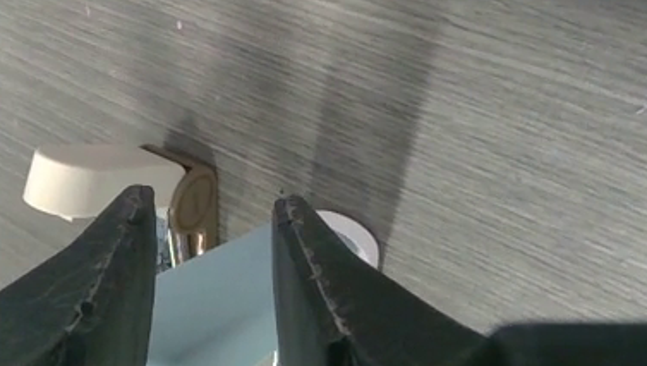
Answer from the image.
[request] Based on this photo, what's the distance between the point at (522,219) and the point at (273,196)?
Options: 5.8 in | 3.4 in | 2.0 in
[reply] 3.4 in
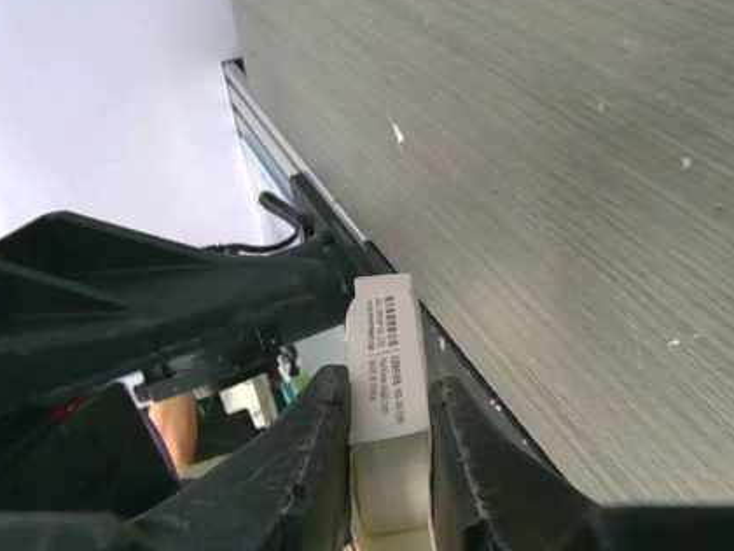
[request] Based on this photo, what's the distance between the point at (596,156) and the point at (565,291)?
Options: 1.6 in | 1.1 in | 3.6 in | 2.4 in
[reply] 2.4 in
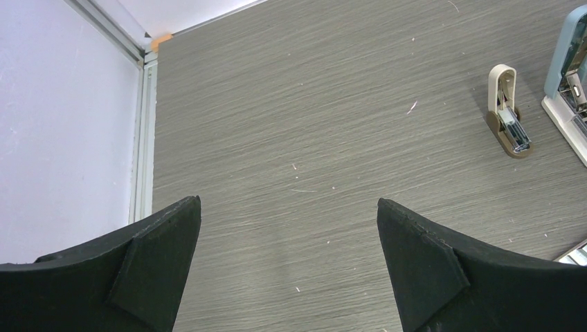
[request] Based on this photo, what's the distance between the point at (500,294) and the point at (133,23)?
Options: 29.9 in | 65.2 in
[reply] 29.9 in
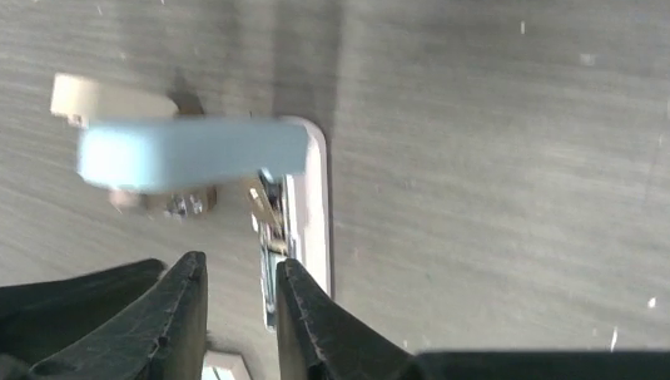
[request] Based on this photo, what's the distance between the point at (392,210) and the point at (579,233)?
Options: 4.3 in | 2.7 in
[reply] 2.7 in
